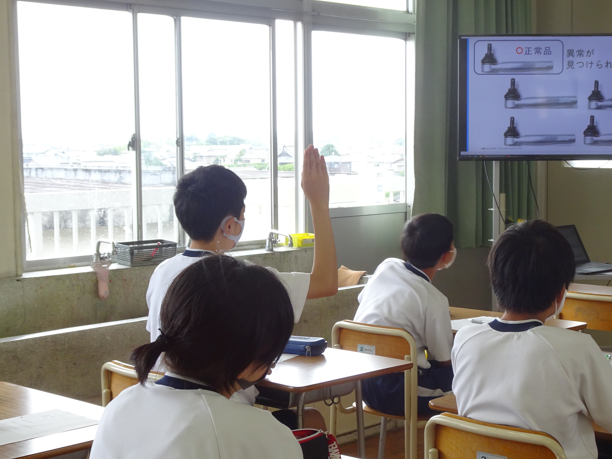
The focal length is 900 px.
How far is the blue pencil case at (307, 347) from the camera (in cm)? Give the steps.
Edge pixels: (286, 344), (326, 347)
Physical size ~ 13.7 cm
Size in pixels = sqrt((326 - 286)**2 + (347 - 344)**2) = 40 px
Distance from the camera = focal length * physical size / size in pixels = 900 * 13.7 / 40 = 308.2 cm
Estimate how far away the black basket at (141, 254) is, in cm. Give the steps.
Edge pixels: (112, 254), (176, 250)
Physical size ~ 30.2 cm
Size in pixels = sqrt((176 - 112)**2 + (254 - 250)**2) = 64 px
Distance from the camera = focal length * physical size / size in pixels = 900 * 30.2 / 64 = 424.7 cm
